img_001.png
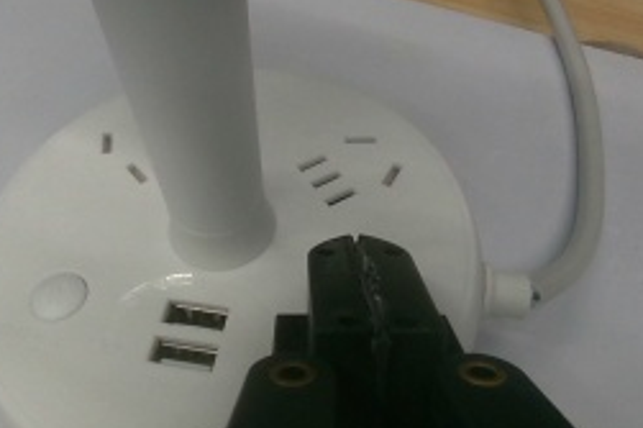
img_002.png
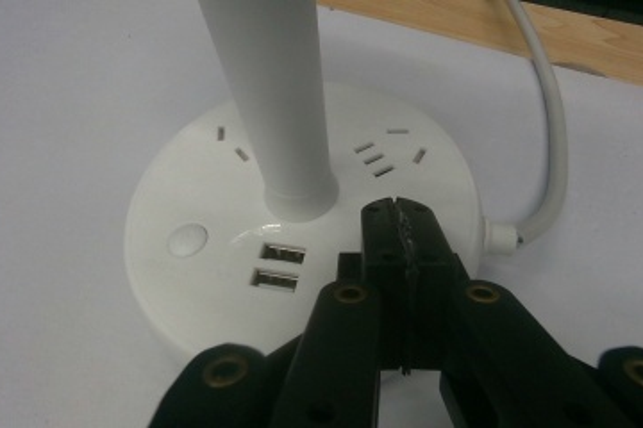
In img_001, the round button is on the left.
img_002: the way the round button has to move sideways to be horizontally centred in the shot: right.
